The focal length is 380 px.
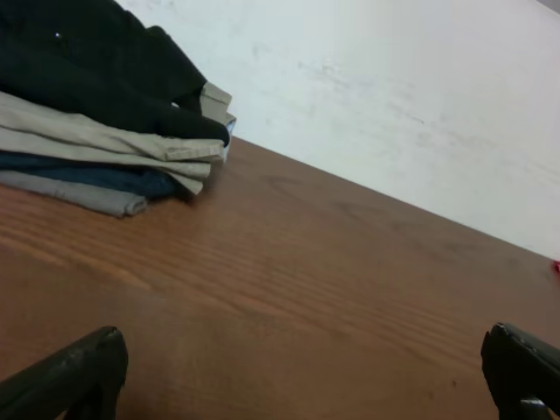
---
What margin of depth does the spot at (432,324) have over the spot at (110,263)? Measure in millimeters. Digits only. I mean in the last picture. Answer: 94
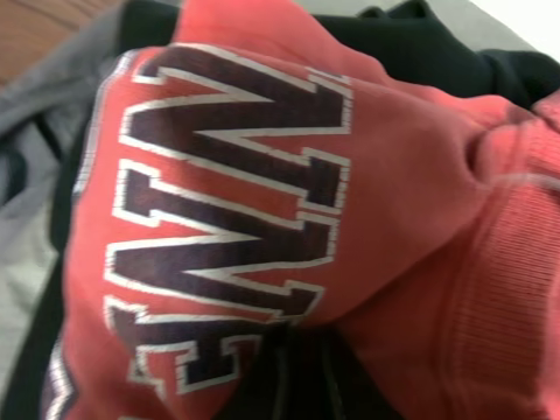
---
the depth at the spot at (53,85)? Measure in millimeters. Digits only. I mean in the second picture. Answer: 220
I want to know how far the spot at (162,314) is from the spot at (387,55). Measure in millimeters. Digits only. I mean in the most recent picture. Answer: 114
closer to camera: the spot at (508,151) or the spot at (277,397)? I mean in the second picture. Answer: spot at (277,397)
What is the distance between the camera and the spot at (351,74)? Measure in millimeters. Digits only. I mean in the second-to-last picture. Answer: 553
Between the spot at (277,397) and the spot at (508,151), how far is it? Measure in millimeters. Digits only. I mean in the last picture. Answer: 85
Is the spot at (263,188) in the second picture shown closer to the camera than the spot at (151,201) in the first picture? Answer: yes
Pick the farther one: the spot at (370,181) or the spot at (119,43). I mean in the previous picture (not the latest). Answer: spot at (370,181)
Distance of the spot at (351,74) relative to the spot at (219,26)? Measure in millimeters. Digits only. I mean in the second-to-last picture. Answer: 197
